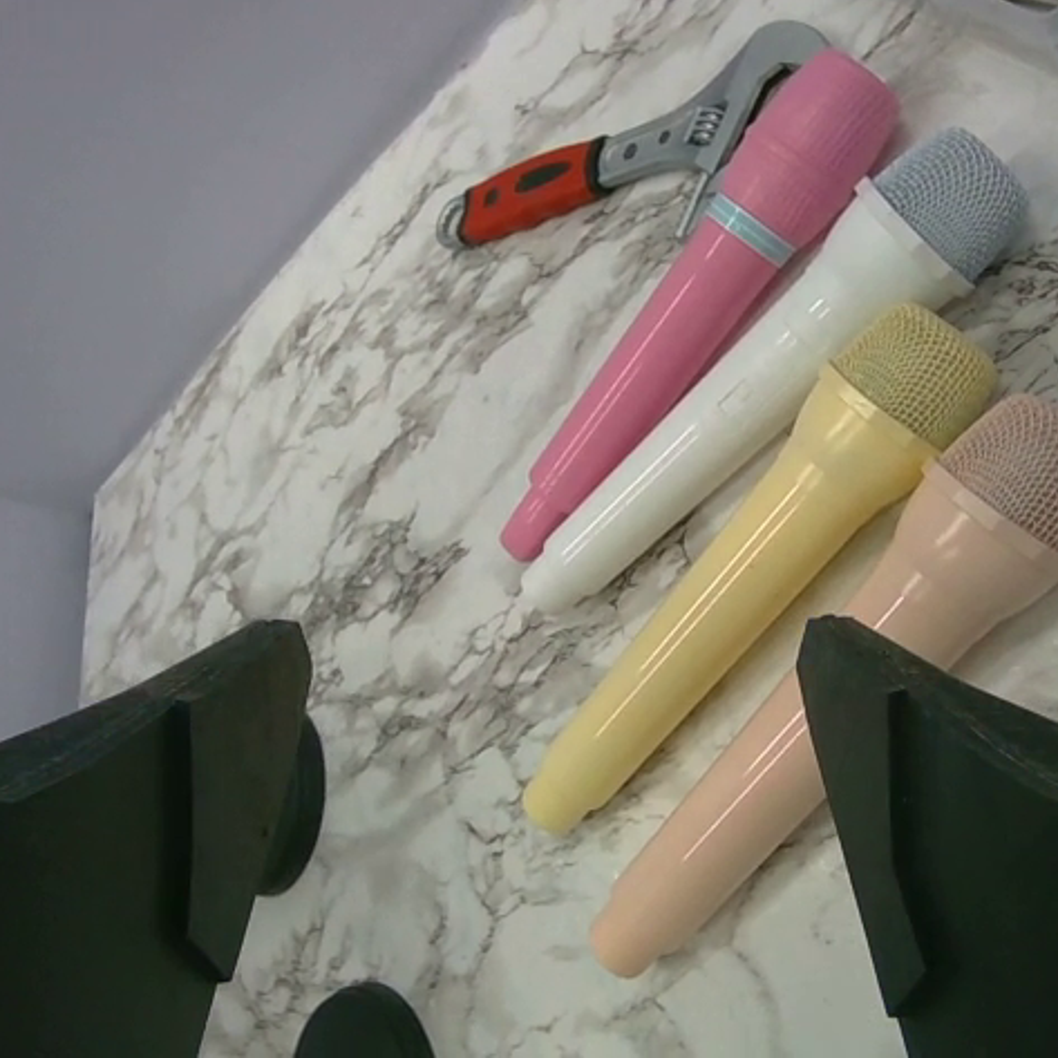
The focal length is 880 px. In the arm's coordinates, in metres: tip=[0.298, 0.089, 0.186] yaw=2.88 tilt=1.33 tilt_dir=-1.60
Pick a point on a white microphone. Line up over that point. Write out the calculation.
White microphone: at (922, 229)
Going straight down, the gripper lands at: (961, 731)
Error right in the picture ≈ 0.032 m, after correcting for the viewing angle (in raw pixels, the point is left of the landing spot)
Error up in the picture ≈ 0.140 m
Picture right, in the arm's axes = (cos(yaw), sin(yaw)) = (cos(2.88), sin(2.88)) = (-0.966, 0.259)
Picture up, in the arm's axes = (-sin(yaw), cos(yaw)) = (-0.259, -0.966)
Move = error right × picture right + error up × picture up = 0.032 × (-0.966, 0.259) + 0.140 × (-0.259, -0.966) = (-0.067, -0.127) m
Target = tip + move = (0.298, 0.089) + (-0.067, -0.127) = (0.231, -0.038) m
Length of the move = √((-0.067)² + (-0.127)²) = 0.144 m
Lined up before the move (within 0.02 m)? 0.144 ≥ 0.02, so no
